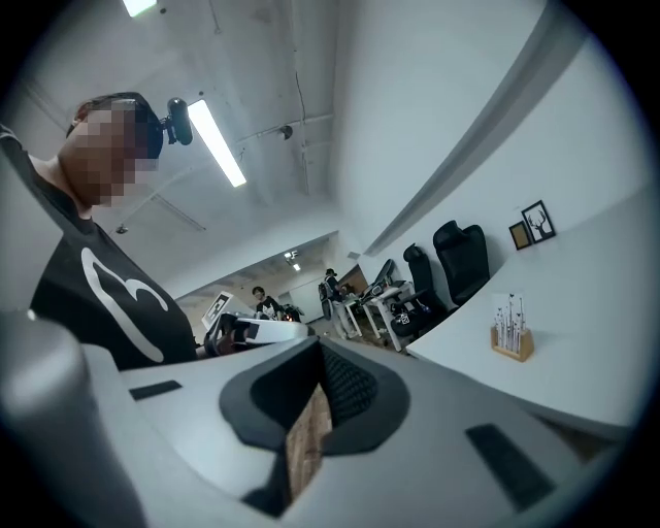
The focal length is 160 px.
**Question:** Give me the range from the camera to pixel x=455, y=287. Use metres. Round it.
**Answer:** 1.0m.

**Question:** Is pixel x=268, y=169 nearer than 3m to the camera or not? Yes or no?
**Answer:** Yes.

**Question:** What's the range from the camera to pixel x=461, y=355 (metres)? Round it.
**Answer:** 0.3m.

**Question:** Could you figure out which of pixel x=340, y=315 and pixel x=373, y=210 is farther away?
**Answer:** Pixel x=340, y=315.

